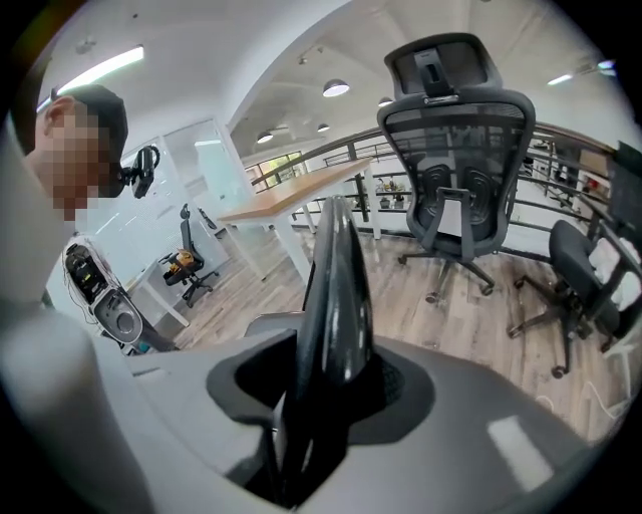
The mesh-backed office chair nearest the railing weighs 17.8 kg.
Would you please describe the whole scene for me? This is a wide-angle view of a bright indoor workspace with a light wood-look floor, seen past a dark, shiny gripper in the foreground. Furniture stands around the room in front of a railing, with lights on the ceiling above. A person wearing a head-mounted device is at the left, and their face is blurred out.
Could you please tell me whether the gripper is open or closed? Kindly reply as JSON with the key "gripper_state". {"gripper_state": "closed"}
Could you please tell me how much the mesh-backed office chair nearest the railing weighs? 17.8 kg
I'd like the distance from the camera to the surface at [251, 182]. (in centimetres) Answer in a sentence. The camera is 252.7 cm from the surface at [251, 182].
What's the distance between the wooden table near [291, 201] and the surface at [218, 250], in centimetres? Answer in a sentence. I get 230.2 cm.
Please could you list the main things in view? Office chairs, tables, a railing, ceiling lights, a person, a gripper
